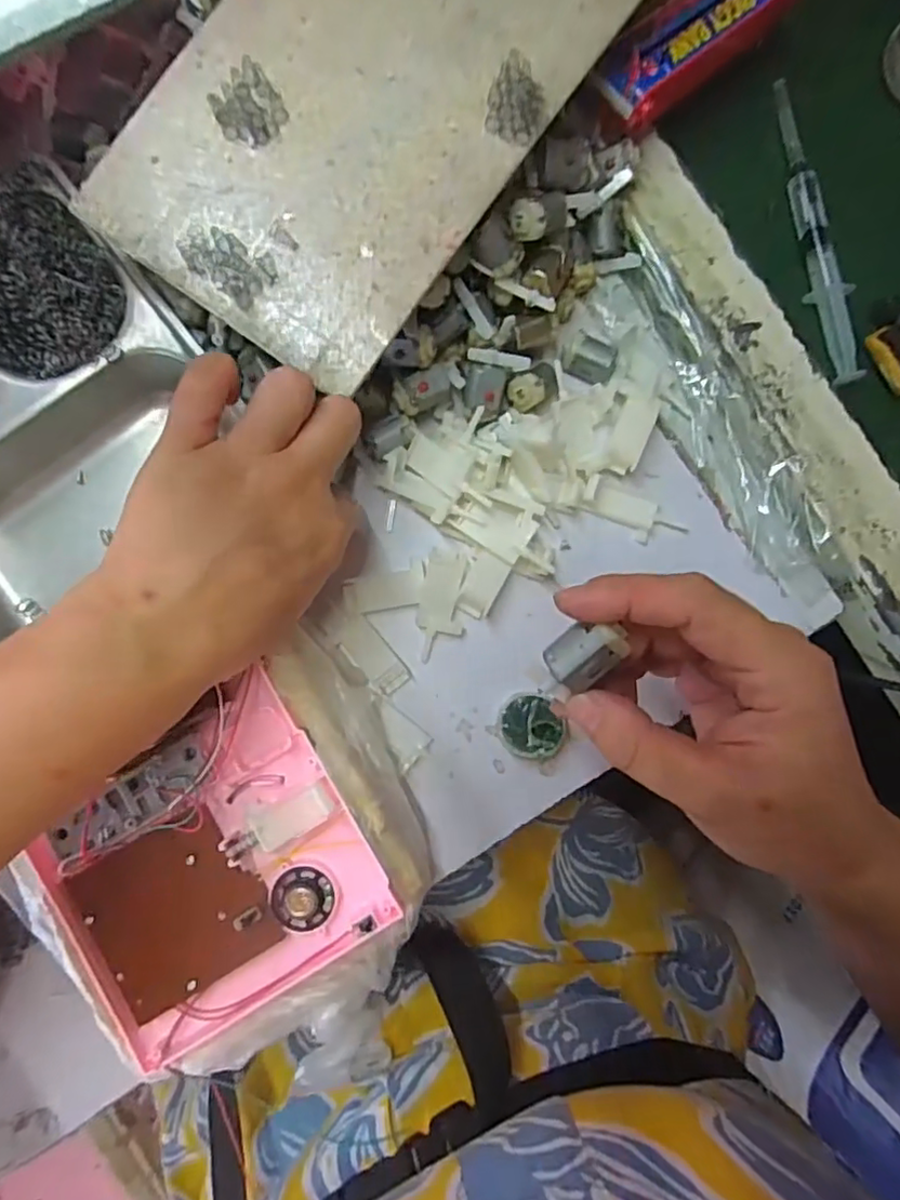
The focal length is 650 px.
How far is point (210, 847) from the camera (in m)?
0.287
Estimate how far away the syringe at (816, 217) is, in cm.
35.6
